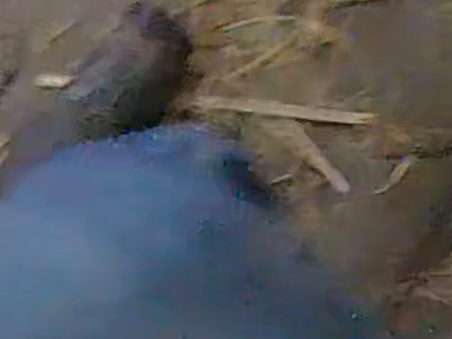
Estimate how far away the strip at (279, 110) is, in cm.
65.1
